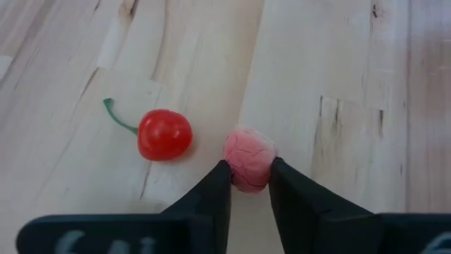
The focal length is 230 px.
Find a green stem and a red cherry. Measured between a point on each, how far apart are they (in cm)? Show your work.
Green stem: at (108, 101), depth ≈ 12.5 cm
Red cherry: at (163, 131), depth ≈ 10.6 cm
Offset in the image plane ≈ 3.9 cm
Depth offset = 12.5 - 10.6 = 1.9 cm
Distance = √(offset in the image plane² + depth offset²) = √(3.9² + 1.9²) = 4.3 cm
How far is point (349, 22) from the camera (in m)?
0.147
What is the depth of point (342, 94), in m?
0.134
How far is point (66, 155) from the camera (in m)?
0.116
